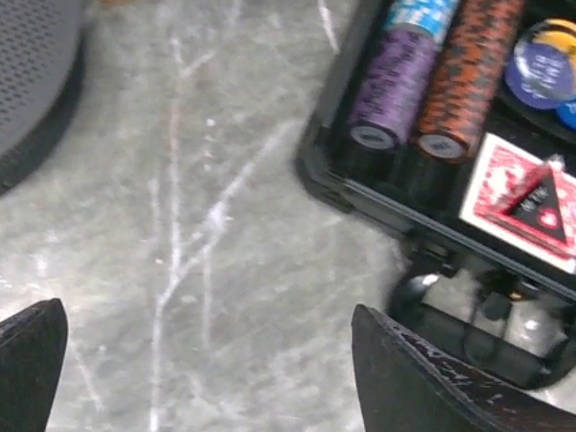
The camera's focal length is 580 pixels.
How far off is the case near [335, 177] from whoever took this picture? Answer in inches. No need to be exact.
13
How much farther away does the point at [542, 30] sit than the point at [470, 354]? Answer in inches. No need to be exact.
2
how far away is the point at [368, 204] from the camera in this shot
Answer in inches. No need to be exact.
14
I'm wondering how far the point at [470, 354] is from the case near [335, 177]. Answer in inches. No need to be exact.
6
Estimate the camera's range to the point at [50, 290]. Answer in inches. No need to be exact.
13
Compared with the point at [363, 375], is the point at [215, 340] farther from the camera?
Yes.
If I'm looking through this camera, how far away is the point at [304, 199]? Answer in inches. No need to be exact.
15
